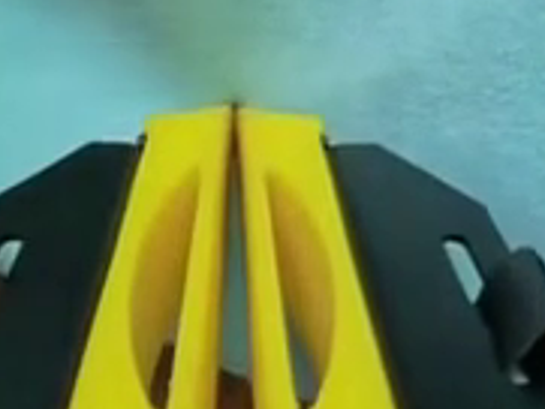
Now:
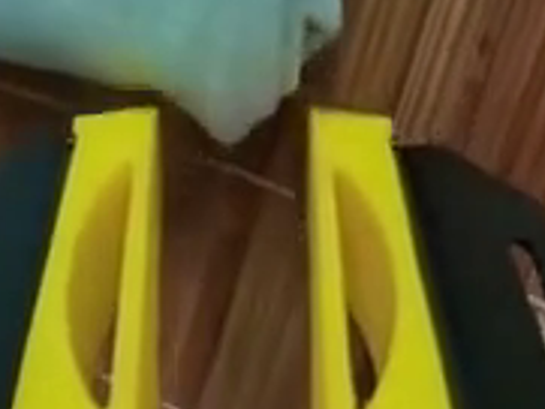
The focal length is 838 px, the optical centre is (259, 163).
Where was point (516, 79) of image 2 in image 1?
out of view
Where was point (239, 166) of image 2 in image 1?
out of view
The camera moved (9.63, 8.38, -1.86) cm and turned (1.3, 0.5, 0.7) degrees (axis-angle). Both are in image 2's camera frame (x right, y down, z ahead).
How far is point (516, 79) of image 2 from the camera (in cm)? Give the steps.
Same point in image 1: out of view, so can't triangulate
Depth by eye ≈ 16.5 cm
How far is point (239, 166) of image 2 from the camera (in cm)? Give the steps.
Same point in image 1: out of view, so can't triangulate
Depth by eye ≈ 19.2 cm
